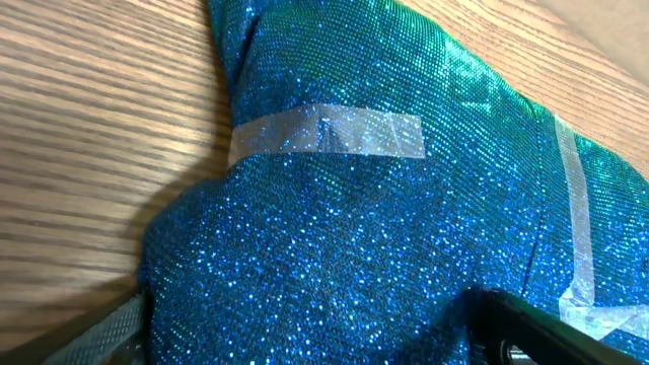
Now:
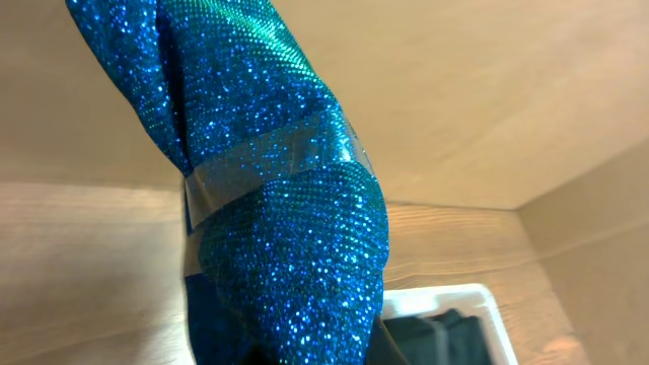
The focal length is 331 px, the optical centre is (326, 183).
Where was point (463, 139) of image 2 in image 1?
out of view
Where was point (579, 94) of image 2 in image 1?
out of view
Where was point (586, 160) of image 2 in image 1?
out of view
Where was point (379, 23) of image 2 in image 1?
out of view
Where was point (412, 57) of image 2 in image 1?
out of view
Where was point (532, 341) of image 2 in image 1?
out of view
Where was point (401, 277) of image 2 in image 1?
out of view
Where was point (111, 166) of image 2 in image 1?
out of view
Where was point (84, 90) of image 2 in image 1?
out of view
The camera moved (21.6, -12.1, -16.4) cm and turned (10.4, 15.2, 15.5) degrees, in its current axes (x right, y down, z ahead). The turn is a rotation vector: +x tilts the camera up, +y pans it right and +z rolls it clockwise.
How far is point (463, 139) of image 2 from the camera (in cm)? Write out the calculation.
Match in image 1: out of view, so can't triangulate
Depth by eye ≈ 53.5 cm
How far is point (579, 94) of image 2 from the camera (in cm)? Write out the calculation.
Match in image 1: out of view, so can't triangulate
Depth by eye ≈ 51.7 cm
